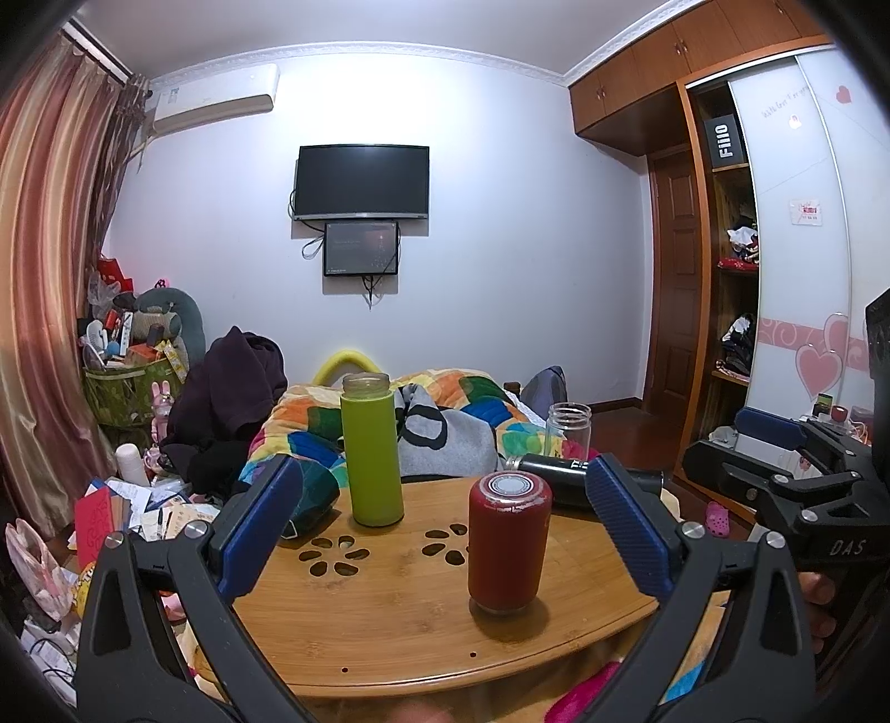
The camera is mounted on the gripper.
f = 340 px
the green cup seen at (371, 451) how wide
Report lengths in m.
0.061m
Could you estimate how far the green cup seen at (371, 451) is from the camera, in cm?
36.3cm
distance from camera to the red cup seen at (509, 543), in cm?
20.9cm
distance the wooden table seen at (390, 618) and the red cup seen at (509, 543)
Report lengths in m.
0.135m
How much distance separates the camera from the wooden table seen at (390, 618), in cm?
23.1cm
